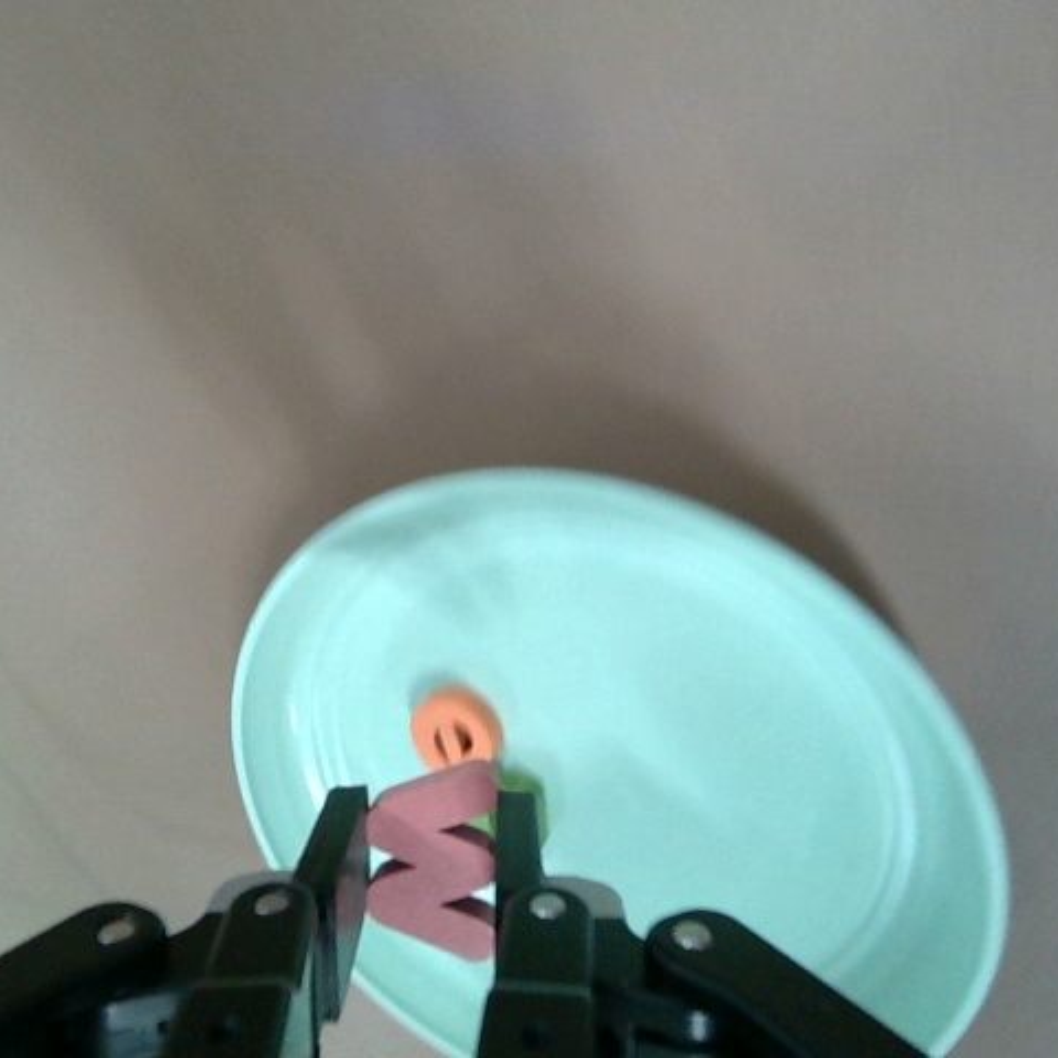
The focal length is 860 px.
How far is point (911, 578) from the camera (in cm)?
18.8
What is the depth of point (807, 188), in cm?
16.8
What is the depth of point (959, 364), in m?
0.170
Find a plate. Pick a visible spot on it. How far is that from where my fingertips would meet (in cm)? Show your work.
Where the fingertips would meet: pixel (436, 842), depth ~ 16.4 cm
Plate: pixel (743, 750), depth ~ 21.1 cm
Forward = object depth - fingertip depth = 21.1 - 16.4 = 4.7 cm
Right of the fingertips ~ 7.3 cm
Down from the fingertips ~ -0.6 cm
Straight-line distance = sqrt(forward**2 + right**2 + down**2) = sqrt(4.7**2 + 7.3**2 + (-0.6)**2) = 8.7 cm
